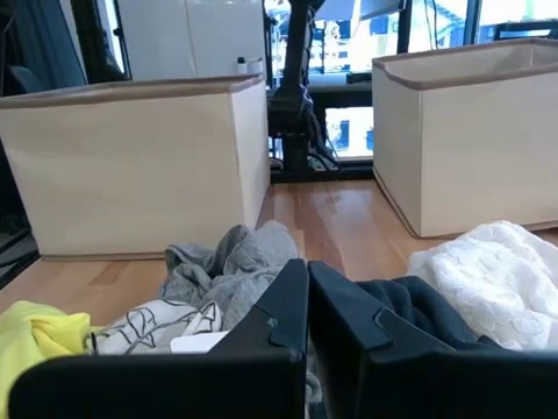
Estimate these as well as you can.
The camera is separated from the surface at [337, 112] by 1225 millimetres.
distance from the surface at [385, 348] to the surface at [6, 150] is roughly 519 millimetres
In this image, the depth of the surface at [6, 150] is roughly 442 millimetres.
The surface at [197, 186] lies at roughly 451 millimetres from the camera.
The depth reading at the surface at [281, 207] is 648 millimetres.
